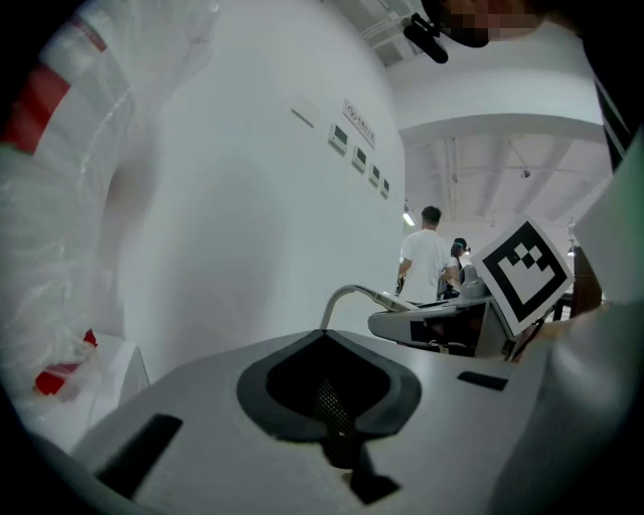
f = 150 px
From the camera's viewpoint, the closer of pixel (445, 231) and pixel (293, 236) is pixel (293, 236).
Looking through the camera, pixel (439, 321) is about 10 cm away.
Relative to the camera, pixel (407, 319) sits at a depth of 12 cm.
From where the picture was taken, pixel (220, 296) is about 26 cm away.
